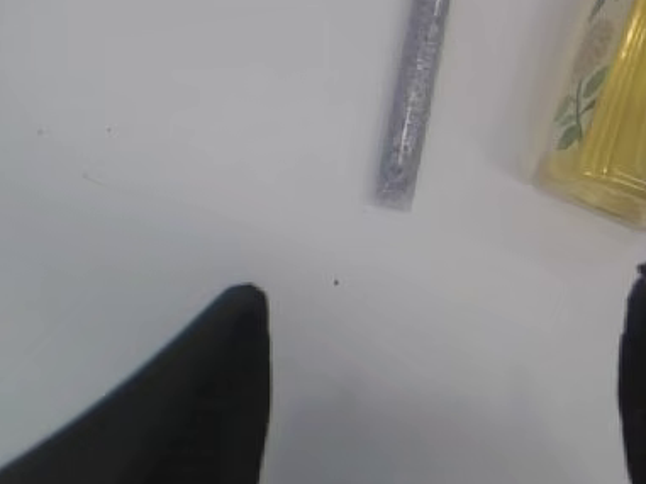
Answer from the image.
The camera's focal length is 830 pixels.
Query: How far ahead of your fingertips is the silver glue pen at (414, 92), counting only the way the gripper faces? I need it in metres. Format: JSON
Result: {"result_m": 0.186}
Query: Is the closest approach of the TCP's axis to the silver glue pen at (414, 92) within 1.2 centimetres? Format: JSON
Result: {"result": false}
